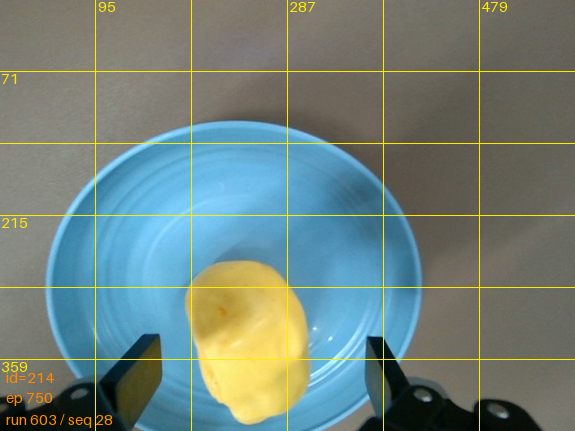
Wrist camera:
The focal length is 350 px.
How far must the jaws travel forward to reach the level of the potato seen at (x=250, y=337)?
It's 0.9 cm.
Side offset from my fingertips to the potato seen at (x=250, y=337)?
0.9 cm left, more or less.
